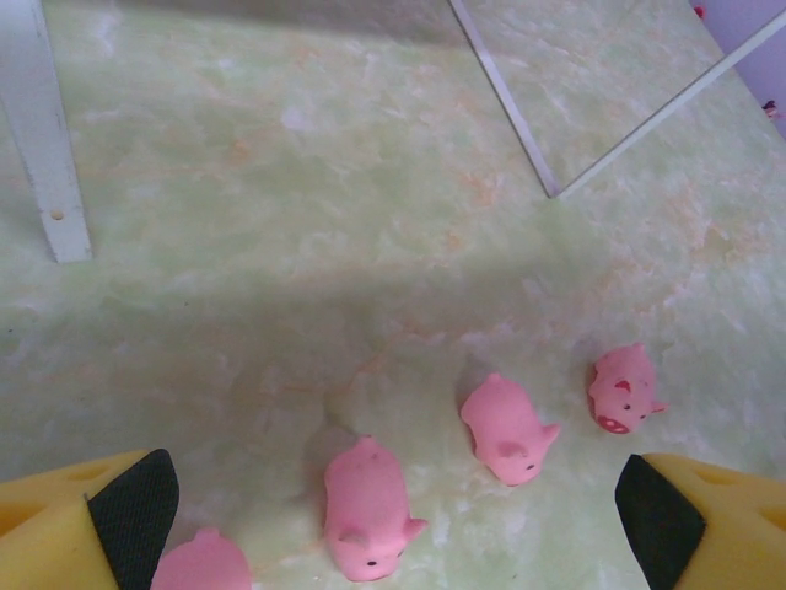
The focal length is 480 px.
To grab the toy, should the gripper head right or left in the camera's view? right
Suppose the right side of the image were blacked out. Would the corner pig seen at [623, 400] be hidden? yes
